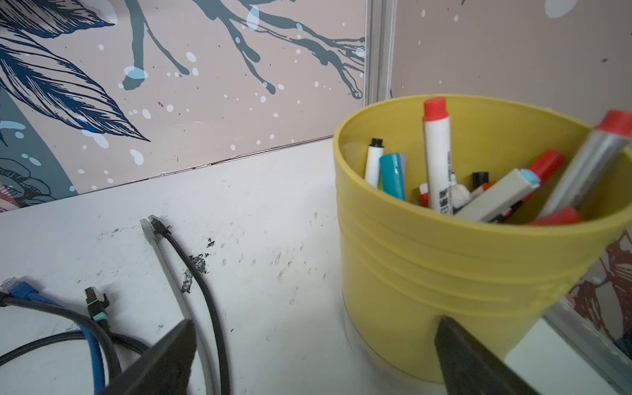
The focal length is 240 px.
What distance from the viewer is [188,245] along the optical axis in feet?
0.95

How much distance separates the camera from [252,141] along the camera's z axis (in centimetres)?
48.1

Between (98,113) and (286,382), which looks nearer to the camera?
(286,382)

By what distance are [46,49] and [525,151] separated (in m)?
0.56

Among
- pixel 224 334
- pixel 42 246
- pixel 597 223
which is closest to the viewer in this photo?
pixel 597 223

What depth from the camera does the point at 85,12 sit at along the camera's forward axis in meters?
0.33

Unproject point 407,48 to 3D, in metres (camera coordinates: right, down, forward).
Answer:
(0.146, -0.222, 0.381)

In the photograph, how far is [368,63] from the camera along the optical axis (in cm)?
45.5

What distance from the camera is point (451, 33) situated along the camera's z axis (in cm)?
29.5

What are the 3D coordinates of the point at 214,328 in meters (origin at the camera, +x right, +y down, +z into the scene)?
(-0.085, 0.103, 0.207)

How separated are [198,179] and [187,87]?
0.15 metres

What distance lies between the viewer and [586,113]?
7.48 inches

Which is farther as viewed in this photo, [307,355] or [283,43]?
[283,43]

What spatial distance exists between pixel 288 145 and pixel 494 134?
1.301 feet

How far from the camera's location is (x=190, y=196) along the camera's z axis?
365 millimetres

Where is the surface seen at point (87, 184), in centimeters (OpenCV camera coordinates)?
(-40.5, -2.2, 43.1)

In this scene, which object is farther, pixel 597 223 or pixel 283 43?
pixel 283 43

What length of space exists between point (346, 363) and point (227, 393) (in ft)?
0.28

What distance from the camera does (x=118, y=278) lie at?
262 mm

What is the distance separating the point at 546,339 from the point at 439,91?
0.940 ft

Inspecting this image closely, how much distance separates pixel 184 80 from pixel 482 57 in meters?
0.43

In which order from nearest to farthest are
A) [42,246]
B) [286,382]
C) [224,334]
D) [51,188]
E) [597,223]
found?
[597,223], [286,382], [224,334], [42,246], [51,188]

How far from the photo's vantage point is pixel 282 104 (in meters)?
0.46
